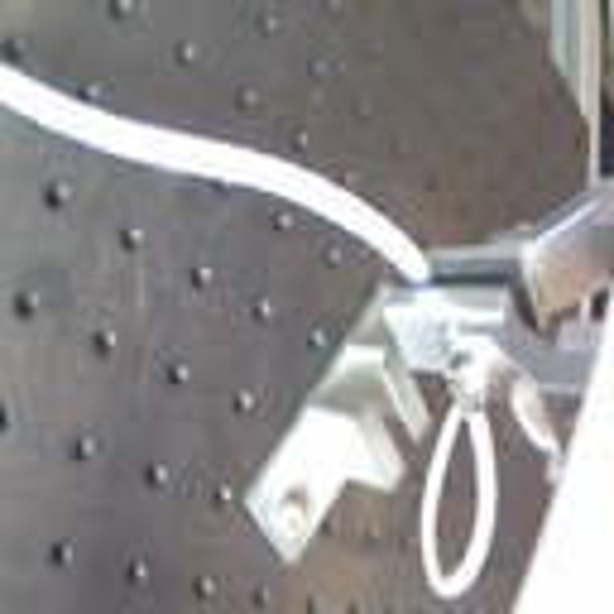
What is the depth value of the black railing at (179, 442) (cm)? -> not in the image
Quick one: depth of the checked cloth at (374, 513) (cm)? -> no checked cloth in view
